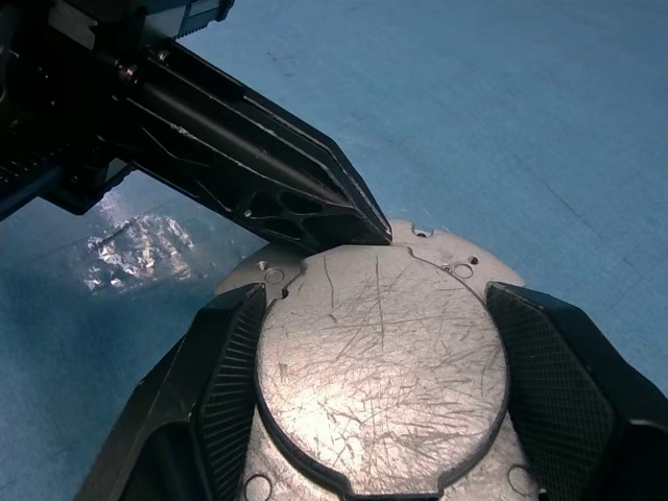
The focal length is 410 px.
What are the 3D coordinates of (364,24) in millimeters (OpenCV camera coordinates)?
(23, -141, 256)

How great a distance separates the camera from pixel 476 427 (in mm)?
78

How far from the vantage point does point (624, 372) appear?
6.4 centimetres

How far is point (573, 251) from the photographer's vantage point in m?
0.168

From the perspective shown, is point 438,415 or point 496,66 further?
point 496,66

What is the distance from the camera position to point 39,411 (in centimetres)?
12.3

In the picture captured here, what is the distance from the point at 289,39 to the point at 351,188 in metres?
0.192

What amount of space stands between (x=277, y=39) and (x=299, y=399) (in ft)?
0.784

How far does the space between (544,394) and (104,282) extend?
0.147m

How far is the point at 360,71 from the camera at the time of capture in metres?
0.229

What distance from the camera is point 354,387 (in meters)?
0.083

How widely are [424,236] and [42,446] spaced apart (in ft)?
0.407

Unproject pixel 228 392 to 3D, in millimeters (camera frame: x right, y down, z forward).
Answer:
(-17, 25, 71)

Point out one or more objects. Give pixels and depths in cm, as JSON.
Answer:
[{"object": "lid", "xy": [380, 365], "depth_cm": 8.6}]

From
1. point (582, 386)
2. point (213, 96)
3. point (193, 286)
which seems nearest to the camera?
point (582, 386)

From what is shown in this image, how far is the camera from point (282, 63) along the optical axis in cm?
24.1

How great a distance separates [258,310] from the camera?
93 millimetres
